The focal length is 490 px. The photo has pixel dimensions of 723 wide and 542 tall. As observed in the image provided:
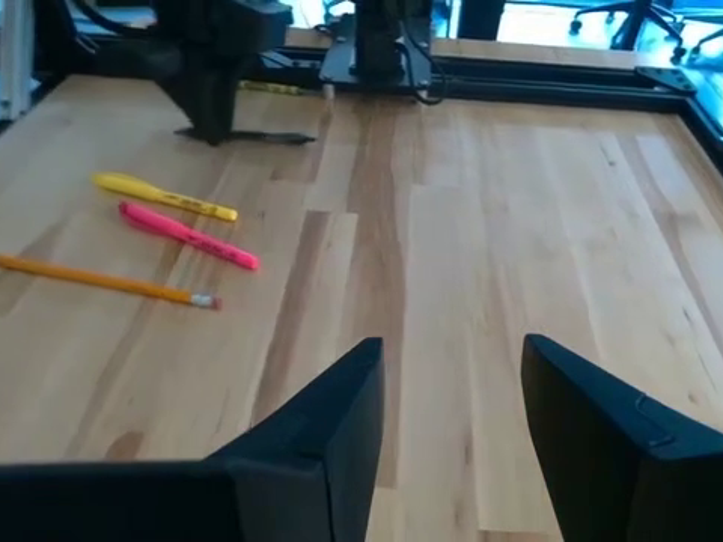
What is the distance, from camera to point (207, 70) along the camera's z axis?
1.424 ft

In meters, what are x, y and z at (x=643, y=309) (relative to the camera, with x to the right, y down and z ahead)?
(0.210, 0.029, 0.347)

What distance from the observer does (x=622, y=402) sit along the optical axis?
0.07 metres

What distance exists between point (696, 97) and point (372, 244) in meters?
0.45

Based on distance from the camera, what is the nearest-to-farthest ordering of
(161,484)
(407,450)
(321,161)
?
(161,484)
(407,450)
(321,161)

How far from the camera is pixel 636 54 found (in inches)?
25.25

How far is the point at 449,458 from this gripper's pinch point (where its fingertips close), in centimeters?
19.0

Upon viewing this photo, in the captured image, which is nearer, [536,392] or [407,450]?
[536,392]

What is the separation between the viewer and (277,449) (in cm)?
6.2

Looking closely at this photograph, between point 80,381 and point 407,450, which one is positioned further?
point 80,381

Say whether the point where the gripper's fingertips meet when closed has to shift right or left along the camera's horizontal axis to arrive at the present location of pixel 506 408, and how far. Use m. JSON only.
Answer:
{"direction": "right", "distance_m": 0.069}

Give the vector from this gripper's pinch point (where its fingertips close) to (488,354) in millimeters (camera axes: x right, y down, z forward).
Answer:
(65, 37, 214)

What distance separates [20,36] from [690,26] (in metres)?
3.61

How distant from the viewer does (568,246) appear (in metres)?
0.40

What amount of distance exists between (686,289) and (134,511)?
0.42m

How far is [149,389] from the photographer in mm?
310

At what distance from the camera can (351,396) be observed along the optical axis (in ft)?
0.25

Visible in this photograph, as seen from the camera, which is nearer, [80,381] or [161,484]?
[161,484]

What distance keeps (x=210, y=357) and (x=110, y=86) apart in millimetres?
415

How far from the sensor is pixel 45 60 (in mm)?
587

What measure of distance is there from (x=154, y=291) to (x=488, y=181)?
0.987ft

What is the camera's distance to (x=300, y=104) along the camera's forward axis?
0.56 meters

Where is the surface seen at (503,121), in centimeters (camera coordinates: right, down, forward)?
(16.0, -16.7, 53.6)

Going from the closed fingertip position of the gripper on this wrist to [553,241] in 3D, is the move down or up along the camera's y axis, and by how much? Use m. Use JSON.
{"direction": "up", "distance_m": 0.043}

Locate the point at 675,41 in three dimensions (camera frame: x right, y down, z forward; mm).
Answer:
(1926, -1412, 2830)

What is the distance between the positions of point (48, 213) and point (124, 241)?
3.10 inches

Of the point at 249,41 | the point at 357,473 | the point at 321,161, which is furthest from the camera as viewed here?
the point at 321,161
